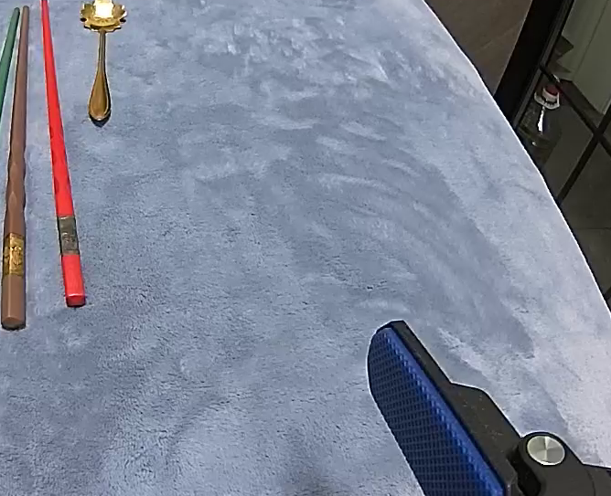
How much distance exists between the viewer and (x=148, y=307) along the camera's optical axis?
0.201 metres

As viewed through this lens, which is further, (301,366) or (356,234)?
(356,234)

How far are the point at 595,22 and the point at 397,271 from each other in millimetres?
2296

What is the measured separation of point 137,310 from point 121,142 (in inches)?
3.73

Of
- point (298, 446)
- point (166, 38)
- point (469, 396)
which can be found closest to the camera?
point (469, 396)

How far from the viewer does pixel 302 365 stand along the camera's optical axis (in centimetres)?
20.5

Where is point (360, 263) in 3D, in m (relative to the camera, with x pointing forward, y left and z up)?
(0.245, -0.024, -0.007)

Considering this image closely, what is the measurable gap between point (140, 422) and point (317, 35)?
11.55 inches

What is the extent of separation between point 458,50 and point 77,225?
0.327 meters

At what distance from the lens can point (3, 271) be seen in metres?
0.187

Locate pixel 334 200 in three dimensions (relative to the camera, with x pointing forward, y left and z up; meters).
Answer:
(0.266, -0.014, 0.022)

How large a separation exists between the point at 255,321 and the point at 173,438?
0.056 metres

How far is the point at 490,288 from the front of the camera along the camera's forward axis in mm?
259

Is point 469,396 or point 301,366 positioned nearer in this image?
point 469,396

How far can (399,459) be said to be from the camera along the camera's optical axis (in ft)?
0.625

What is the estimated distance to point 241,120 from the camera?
286 mm

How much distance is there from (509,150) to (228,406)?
0.245 m

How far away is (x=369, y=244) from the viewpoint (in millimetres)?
254

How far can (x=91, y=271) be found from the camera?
8.01 inches

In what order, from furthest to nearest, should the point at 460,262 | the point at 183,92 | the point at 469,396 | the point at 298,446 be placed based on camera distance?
the point at 183,92 > the point at 460,262 > the point at 298,446 > the point at 469,396

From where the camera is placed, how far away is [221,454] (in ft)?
0.572

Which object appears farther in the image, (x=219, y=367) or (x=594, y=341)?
(x=594, y=341)

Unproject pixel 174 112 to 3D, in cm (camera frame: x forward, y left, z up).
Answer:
(27.7, 6.6, 6.9)
